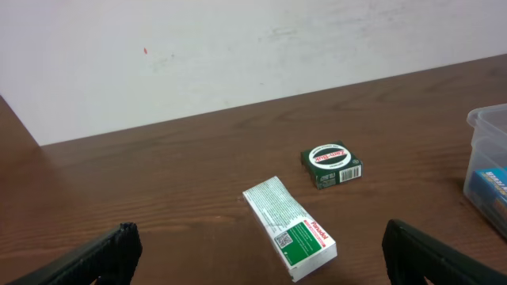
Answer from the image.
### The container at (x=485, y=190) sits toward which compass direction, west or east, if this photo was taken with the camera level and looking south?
west

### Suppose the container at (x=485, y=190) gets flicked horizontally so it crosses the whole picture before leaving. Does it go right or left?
left

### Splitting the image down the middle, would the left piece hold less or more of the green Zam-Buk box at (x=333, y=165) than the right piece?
less

